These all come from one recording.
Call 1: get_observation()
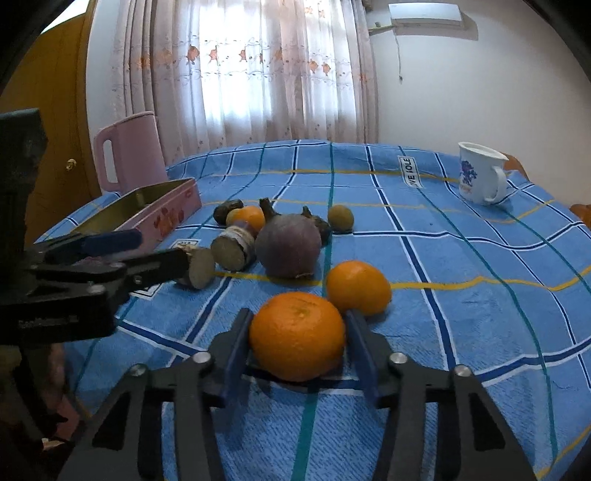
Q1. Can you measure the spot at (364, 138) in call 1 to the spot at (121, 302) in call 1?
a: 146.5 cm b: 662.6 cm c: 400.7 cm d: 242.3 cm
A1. d

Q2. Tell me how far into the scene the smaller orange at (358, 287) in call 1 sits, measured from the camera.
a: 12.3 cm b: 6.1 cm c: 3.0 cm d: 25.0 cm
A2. a

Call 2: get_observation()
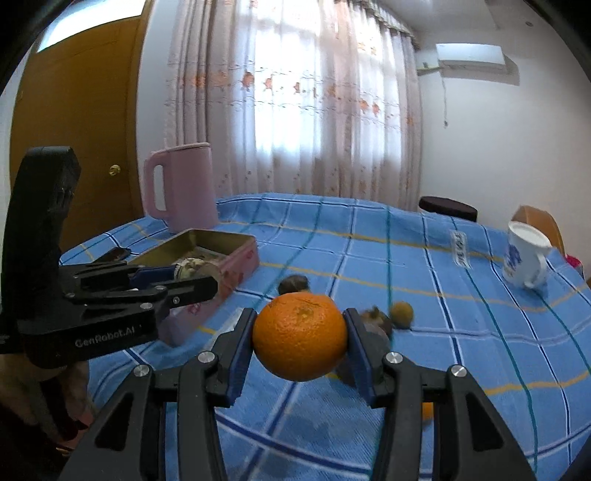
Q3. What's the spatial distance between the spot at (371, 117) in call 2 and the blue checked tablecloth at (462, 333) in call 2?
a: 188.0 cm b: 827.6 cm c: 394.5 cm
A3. a

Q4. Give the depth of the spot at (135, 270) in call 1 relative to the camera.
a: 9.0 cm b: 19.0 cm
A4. a

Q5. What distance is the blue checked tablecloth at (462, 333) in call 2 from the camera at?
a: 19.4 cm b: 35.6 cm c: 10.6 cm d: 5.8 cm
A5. a

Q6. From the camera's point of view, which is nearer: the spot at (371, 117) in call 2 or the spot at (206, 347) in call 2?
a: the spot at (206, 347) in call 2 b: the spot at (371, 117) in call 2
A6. a

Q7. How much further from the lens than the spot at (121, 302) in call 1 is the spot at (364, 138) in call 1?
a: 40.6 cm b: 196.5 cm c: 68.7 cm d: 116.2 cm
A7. b

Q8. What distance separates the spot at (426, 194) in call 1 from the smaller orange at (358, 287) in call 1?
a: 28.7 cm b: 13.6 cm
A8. a

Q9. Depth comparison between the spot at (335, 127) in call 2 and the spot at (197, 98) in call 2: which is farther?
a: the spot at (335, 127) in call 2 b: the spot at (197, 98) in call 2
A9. a

